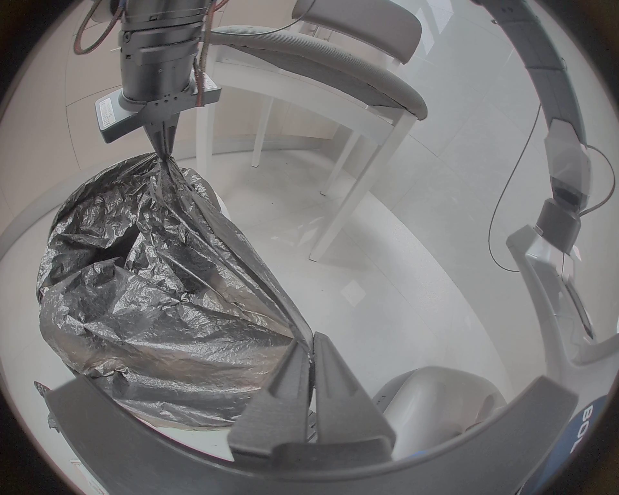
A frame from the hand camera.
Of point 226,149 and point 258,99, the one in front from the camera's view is point 258,99.
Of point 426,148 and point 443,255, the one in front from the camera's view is point 426,148.
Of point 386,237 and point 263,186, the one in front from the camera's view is point 263,186.
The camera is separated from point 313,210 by 65 centimetres.
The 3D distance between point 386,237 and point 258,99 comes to 81 centimetres.
